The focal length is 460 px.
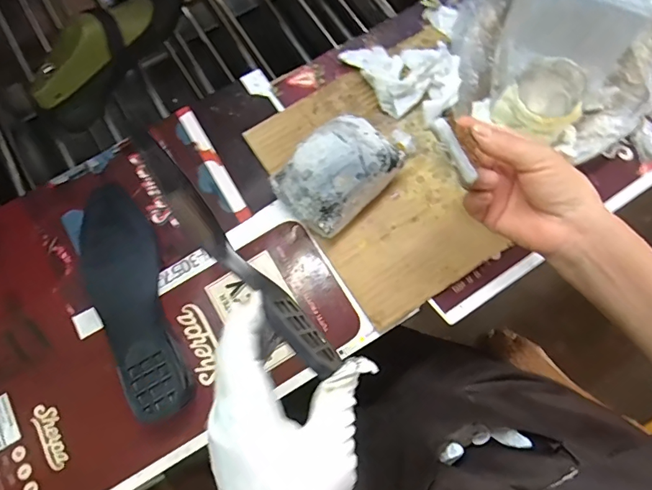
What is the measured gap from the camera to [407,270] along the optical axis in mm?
444

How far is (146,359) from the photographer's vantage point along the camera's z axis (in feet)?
1.346

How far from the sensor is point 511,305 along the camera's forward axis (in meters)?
0.990

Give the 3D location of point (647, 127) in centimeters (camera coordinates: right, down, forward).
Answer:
(33.7, -12.3, 47.8)

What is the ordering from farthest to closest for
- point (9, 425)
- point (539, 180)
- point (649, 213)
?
point (649, 213) → point (9, 425) → point (539, 180)

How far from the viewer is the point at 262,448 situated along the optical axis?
0.233 metres

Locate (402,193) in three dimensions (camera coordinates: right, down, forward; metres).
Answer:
(0.078, -0.053, 0.469)

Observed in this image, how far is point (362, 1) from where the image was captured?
878 mm

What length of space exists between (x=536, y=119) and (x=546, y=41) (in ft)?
0.257

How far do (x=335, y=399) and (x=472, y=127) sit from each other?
22.4 cm

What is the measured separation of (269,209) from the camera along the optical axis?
47.4 centimetres

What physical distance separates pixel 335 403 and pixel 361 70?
37.6cm

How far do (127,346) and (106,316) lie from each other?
43 millimetres

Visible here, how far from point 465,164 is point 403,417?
262 mm

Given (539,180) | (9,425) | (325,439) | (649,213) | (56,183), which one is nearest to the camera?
(325,439)

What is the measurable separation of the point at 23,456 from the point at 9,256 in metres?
0.201

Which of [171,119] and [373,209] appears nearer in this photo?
[373,209]

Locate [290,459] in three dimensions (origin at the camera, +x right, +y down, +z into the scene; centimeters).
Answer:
(-1.8, 11.0, 23.5)

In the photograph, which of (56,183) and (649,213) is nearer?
(56,183)

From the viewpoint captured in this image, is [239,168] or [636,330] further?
[239,168]

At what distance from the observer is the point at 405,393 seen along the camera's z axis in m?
0.503

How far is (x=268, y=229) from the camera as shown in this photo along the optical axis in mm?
469

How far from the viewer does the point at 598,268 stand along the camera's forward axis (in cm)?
33.4
